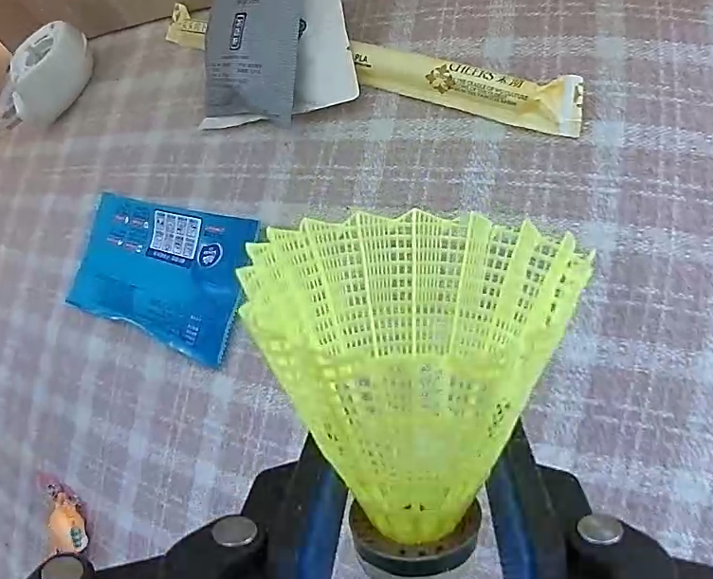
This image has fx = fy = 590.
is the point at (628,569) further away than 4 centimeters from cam Yes
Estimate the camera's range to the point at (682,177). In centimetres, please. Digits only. 18.3
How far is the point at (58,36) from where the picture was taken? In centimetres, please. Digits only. 32.9
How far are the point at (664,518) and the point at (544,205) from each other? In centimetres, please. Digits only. 12.0
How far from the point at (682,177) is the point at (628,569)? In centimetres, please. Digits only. 16.2
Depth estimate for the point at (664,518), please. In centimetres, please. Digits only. 16.2
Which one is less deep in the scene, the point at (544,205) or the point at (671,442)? point at (671,442)
